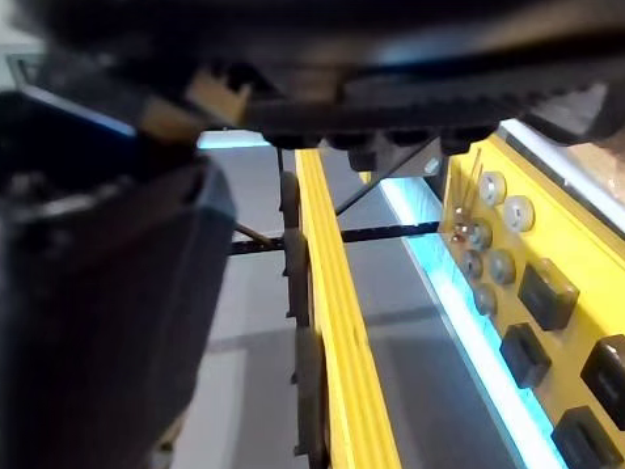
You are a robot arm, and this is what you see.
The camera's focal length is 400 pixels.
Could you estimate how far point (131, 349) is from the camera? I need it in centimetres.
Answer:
5.3 centimetres
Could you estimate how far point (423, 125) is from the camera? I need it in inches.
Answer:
2.6 inches
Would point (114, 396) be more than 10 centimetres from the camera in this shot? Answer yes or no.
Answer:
no
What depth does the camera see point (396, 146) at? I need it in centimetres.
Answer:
8.2 centimetres
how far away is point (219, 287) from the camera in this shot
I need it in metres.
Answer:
0.070 metres
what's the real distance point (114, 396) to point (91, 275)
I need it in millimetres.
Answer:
19 millimetres
